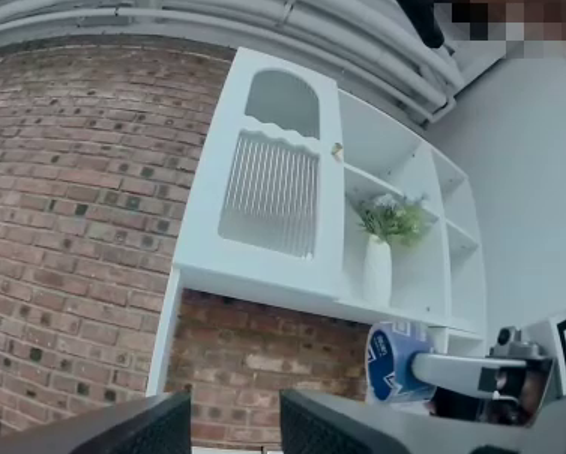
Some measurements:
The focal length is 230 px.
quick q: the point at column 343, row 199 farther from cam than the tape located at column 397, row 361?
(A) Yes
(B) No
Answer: (A) Yes
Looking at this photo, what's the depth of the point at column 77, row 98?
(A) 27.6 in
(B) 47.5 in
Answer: (A) 27.6 in
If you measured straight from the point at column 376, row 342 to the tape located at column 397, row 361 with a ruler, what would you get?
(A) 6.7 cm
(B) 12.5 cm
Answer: (A) 6.7 cm
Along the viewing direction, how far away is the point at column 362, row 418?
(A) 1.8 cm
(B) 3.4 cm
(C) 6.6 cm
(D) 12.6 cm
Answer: (C) 6.6 cm
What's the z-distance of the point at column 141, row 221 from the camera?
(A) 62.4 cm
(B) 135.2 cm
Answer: (A) 62.4 cm
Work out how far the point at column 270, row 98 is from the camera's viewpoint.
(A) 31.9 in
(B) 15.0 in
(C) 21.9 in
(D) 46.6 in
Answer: (C) 21.9 in
